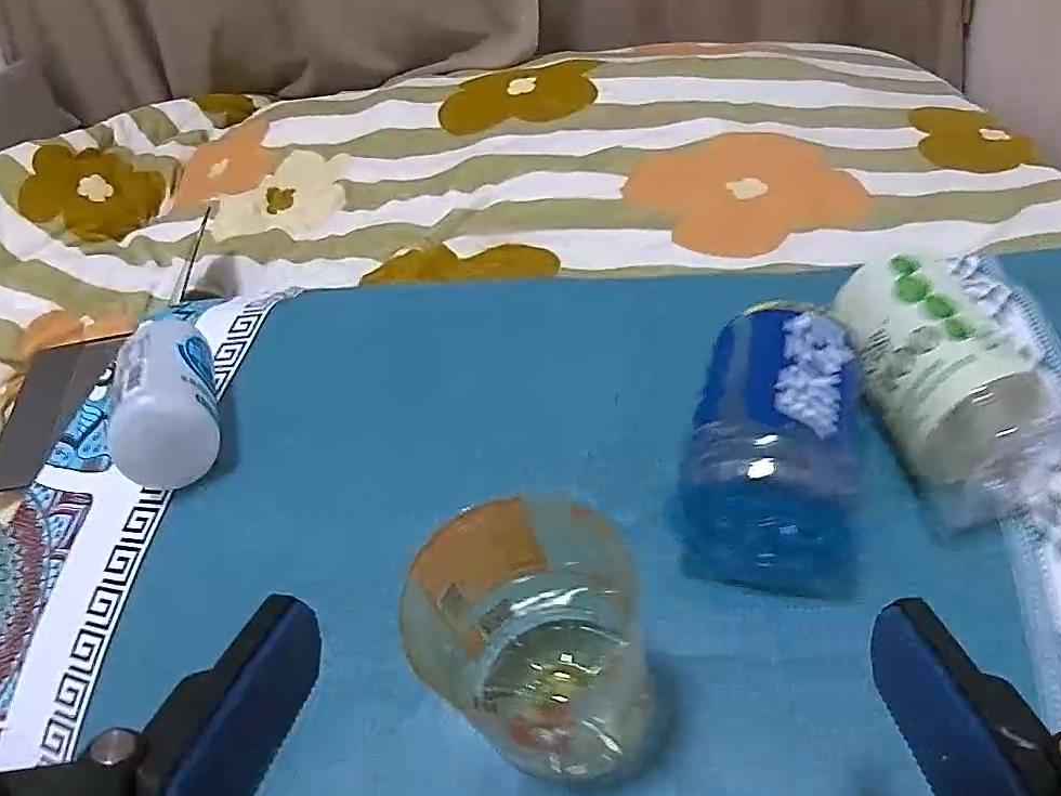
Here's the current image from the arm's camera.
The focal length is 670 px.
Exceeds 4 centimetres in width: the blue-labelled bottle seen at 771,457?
yep
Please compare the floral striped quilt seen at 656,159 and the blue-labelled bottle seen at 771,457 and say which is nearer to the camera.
The blue-labelled bottle is closer to the camera.
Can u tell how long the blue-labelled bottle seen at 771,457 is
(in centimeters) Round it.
Probably 10 centimetres.
